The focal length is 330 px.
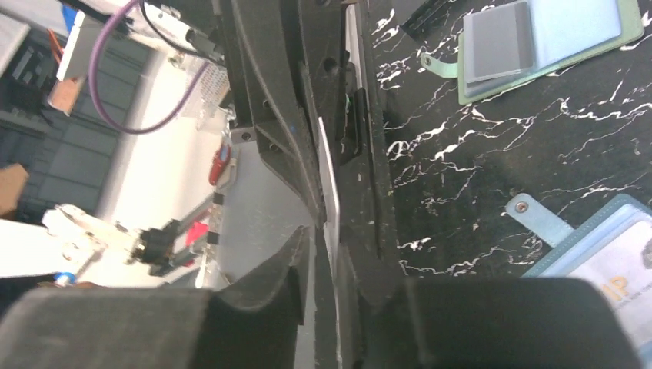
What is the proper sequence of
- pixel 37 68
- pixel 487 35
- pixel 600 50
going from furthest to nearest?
1. pixel 37 68
2. pixel 487 35
3. pixel 600 50

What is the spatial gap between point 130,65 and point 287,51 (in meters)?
2.82

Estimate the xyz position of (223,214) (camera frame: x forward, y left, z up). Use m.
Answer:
(0.856, 0.265, -0.069)

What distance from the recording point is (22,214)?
1.78 meters

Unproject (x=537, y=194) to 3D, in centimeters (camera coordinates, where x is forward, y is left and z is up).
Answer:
(29.5, -18.7, -0.6)

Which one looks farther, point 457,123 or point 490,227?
point 457,123

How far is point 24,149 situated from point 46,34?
0.87 metres

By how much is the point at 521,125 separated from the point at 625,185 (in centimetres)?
10.2

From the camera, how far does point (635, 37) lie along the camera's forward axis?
0.27m

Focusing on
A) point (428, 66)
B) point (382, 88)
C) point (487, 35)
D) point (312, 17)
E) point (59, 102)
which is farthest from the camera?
point (59, 102)

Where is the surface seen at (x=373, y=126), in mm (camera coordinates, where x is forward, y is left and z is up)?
(501, -70, 92)

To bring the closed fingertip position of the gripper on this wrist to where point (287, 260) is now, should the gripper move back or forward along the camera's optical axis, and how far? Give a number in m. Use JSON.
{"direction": "back", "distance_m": 0.049}

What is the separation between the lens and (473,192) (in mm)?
344

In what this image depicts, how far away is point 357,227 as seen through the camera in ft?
1.53

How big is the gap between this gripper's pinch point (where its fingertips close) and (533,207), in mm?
209

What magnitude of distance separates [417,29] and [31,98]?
107.72 inches

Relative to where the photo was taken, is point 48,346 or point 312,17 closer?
point 48,346

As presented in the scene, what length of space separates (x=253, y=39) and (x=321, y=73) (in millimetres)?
37

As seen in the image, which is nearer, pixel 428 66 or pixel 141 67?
pixel 428 66

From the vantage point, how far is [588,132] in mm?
278

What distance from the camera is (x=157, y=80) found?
2.52 m

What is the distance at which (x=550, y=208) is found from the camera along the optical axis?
0.28 m

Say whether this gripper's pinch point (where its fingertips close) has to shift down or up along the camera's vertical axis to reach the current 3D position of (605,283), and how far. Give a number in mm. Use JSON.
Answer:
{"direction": "down", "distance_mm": 47}

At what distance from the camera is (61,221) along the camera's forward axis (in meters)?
0.94

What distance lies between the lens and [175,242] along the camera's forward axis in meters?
1.02

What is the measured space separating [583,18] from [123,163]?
2.44 m

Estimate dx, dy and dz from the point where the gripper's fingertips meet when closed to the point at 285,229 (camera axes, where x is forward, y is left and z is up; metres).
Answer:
(0.451, 0.072, -0.056)
